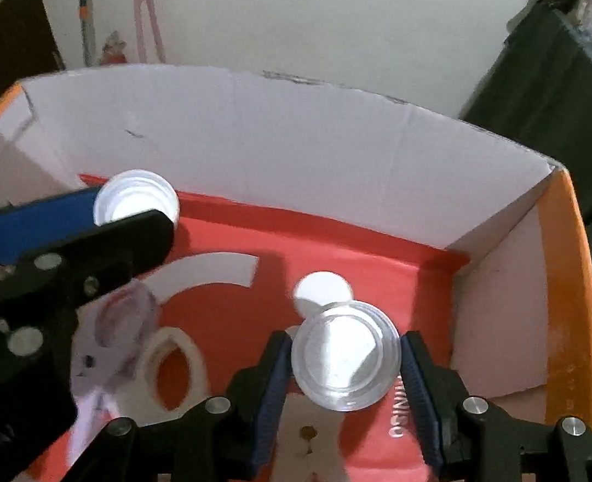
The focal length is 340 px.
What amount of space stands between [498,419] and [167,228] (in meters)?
0.108

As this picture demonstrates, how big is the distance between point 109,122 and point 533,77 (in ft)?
2.717

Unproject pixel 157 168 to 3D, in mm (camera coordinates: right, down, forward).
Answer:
(-79, -41, 178)

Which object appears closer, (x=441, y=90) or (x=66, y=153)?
(x=66, y=153)

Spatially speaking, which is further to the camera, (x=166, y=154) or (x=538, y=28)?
(x=538, y=28)

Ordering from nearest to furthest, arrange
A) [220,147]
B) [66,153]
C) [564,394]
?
1. [564,394]
2. [220,147]
3. [66,153]

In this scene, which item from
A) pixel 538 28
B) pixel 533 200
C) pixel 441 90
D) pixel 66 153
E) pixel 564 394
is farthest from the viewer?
pixel 441 90

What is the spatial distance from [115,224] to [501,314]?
6.13 inches

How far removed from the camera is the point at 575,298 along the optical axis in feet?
0.267

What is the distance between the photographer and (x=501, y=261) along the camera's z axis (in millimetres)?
143

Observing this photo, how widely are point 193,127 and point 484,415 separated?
156 millimetres

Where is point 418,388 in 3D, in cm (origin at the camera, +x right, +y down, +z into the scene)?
(3.3, 4.1, 8.3)

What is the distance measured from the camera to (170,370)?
0.165 meters

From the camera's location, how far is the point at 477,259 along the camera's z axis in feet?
0.548

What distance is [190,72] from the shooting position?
122mm

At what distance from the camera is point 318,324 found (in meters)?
0.118

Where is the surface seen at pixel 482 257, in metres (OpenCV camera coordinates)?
(0.101, 0.009, 0.163)

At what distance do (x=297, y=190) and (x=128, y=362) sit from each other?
125 millimetres

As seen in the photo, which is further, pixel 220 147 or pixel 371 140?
pixel 220 147

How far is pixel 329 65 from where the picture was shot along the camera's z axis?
3.288ft

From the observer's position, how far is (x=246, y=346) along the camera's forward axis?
6.90 inches

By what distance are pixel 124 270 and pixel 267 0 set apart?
1.055 meters

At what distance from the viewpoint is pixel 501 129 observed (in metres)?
0.735
